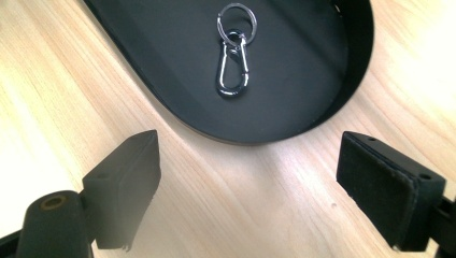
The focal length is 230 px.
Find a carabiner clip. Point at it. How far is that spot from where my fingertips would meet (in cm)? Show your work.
Where the fingertips would meet: at (246, 142), depth ~ 11.2 cm
Carabiner clip: at (238, 51), depth ~ 17.3 cm
Ahead = object depth - fingertip depth = 17.3 - 11.2 = 6.1 cm
Right of the fingertips ~ -0.1 cm
Down from the fingertips ~ -6.4 cm
Straight-line distance = sqrt(ahead**2 + right**2 + down**2) = sqrt(6.1**2 + (-0.1)**2 + (-6.4)**2) = 8.8 cm
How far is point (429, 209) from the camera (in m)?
0.063
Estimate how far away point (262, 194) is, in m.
0.158
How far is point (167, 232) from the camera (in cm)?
15.2
